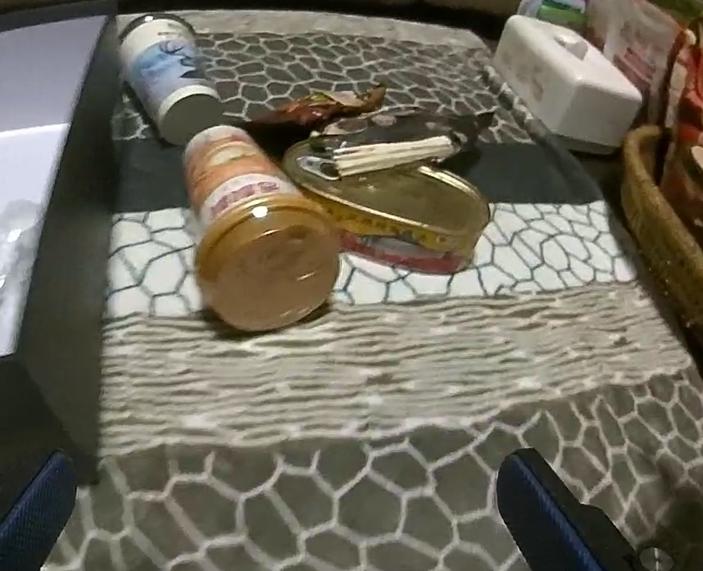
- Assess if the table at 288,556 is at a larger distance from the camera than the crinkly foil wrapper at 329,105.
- Nope
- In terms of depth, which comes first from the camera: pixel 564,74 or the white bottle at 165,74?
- Comparing pixel 564,74 and the white bottle at 165,74, the smaller distance from the camera belongs to the white bottle at 165,74.
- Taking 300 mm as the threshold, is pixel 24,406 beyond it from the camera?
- Nope
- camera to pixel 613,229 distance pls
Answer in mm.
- The depth of pixel 613,229 is 434 mm.
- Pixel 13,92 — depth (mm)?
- Relative to the camera, pixel 13,92 sits at a depth of 344 mm.
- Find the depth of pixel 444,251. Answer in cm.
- The z-distance from the camera to pixel 444,251 is 33.4 cm.
